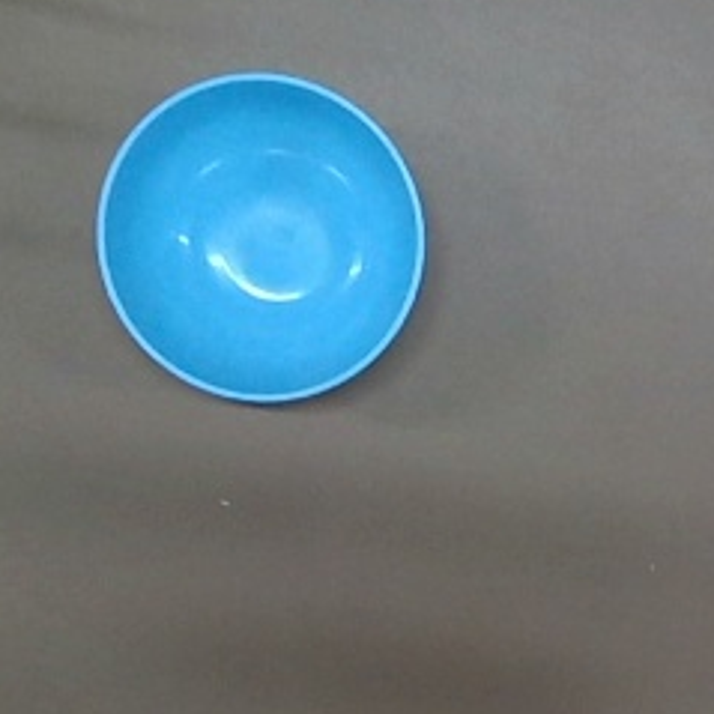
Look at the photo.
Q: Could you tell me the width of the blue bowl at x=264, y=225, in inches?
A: I'd say 5.3 in.
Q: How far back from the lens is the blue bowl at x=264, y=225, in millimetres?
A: I'd say 513 mm.
